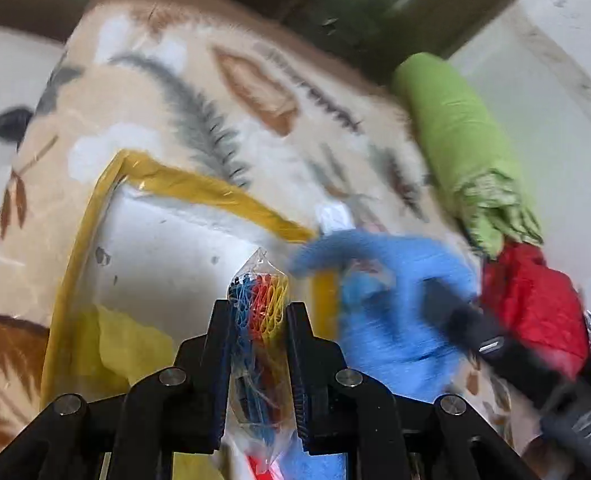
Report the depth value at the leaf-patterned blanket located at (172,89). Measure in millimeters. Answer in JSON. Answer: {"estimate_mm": 305}
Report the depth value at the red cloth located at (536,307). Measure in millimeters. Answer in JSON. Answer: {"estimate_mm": 512}
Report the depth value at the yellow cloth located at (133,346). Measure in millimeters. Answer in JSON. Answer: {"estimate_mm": 151}
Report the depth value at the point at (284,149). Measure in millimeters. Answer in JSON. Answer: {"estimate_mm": 373}
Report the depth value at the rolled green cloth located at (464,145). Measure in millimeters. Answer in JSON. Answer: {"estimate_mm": 557}
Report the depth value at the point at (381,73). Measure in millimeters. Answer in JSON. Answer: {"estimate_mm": 1076}
